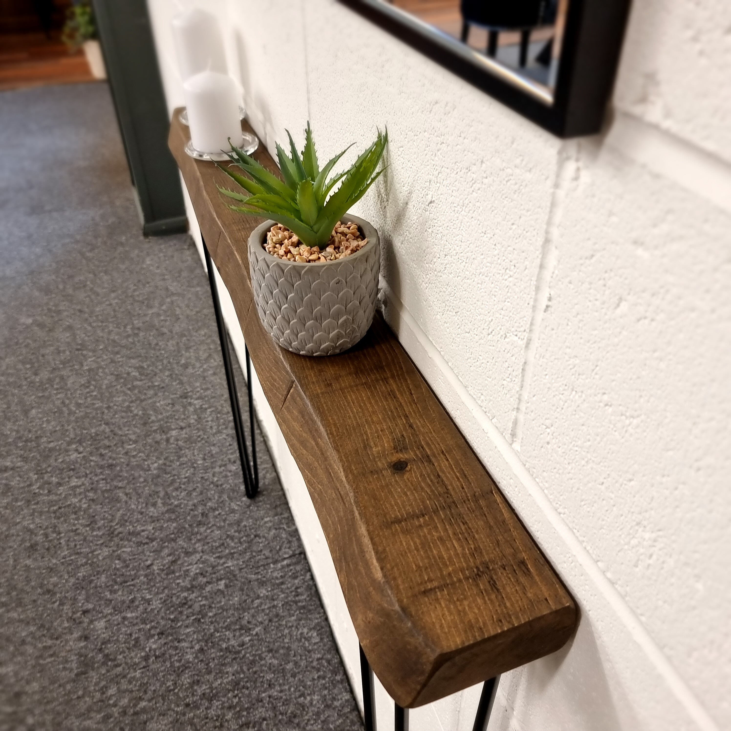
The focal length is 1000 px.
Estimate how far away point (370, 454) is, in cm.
89.5
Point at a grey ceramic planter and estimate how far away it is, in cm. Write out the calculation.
Location: (316, 295)
Edges: (254, 296), (377, 293)
Span in pixels = √((377 - 254)² + (296 - 293)²) = 123 px
Actual span ≈ 11.4 cm
Depth = focal length · actual span / span in pixels = 1000 · 11.4 / 123 = 92.7 cm
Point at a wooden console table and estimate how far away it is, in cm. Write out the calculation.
Location: (393, 492)
Edges: (174, 115), (503, 672)
Span in pixels = √((503 - 174)² + (672 - 115)²) = 647 px
Actual span ≈ 55.1 cm
Depth = focal length · actual span / span in pixels = 1000 · 55.1 / 647 = 85.2 cm
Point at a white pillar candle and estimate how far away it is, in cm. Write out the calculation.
Location: (213, 111)
Edges: (206, 71), (219, 151)
Span in pixels = √((219 - 206)² + (151 - 71)²) = 81 px
Actual span ≈ 10.5 cm
Depth = focal length · actual span / span in pixels = 1000 · 10.5 / 81 = 129.6 cm
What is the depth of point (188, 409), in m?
1.896
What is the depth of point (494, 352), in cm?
82.9
